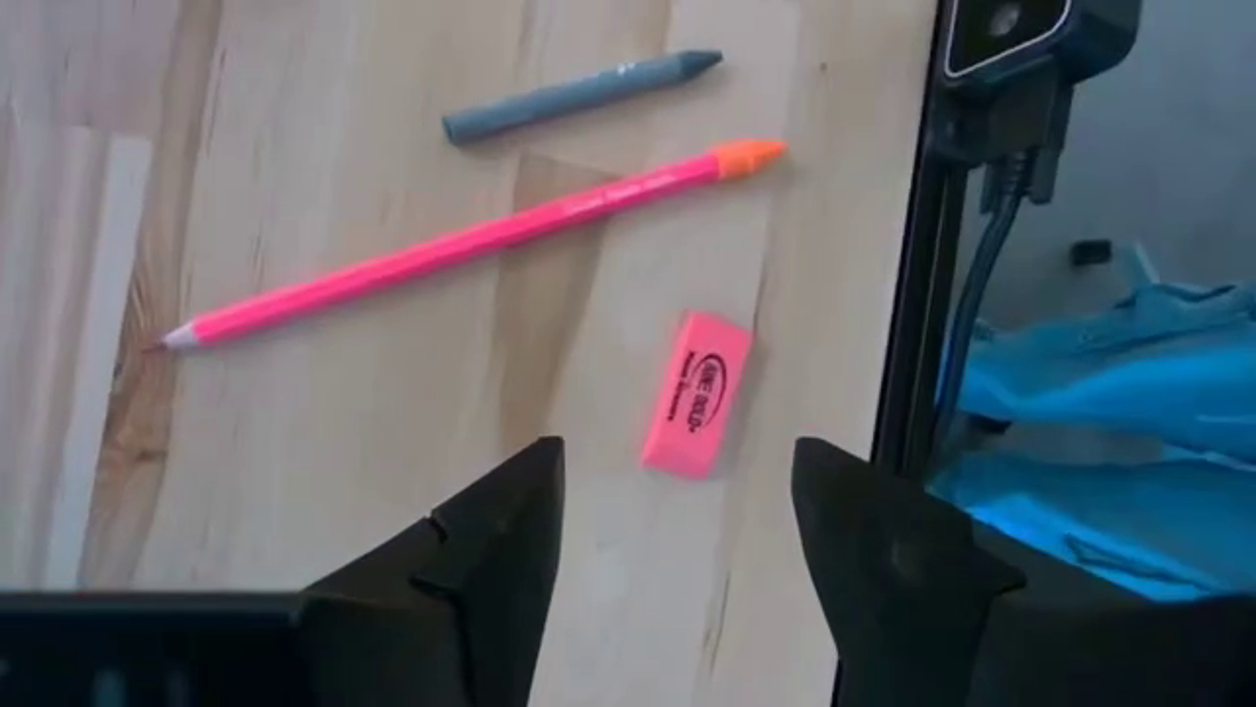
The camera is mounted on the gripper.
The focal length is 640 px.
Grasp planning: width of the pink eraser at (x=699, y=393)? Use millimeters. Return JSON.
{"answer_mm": 23}
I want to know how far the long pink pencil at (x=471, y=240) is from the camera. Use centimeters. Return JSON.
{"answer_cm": 18.3}
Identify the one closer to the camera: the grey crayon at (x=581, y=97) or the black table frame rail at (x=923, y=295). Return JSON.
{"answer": "grey crayon"}
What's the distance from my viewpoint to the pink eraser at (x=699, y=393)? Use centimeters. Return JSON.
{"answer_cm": 19.9}
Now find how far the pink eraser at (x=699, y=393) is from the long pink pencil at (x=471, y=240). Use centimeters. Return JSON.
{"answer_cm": 8.2}
